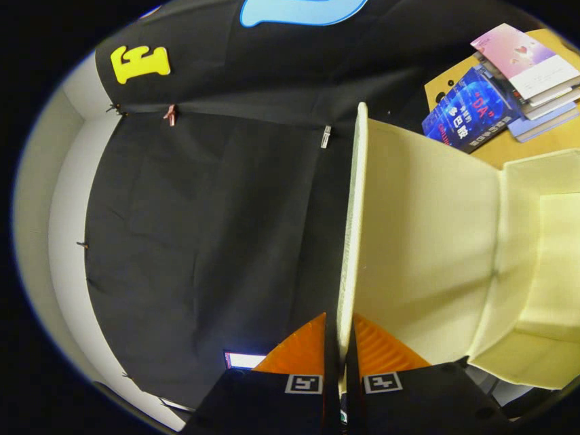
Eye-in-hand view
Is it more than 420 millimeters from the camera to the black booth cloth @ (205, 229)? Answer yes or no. yes
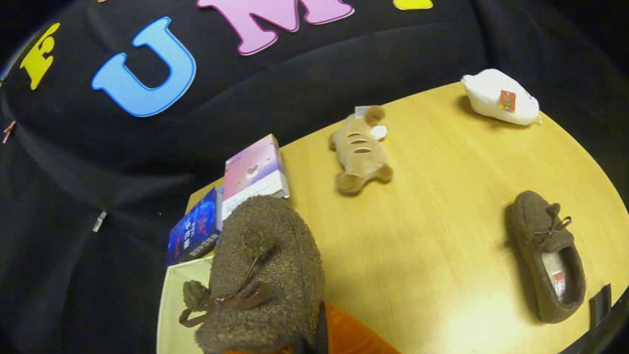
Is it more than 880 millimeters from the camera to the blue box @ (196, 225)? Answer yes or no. no
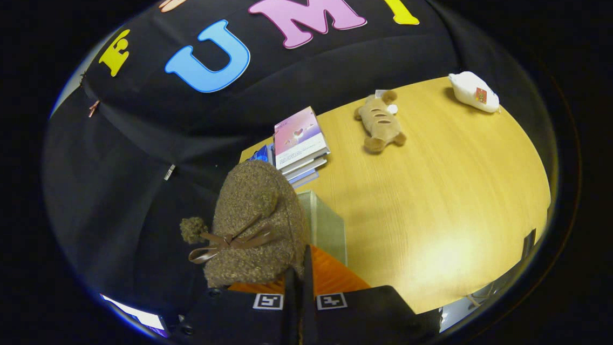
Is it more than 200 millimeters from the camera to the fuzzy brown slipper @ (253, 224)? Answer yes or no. no
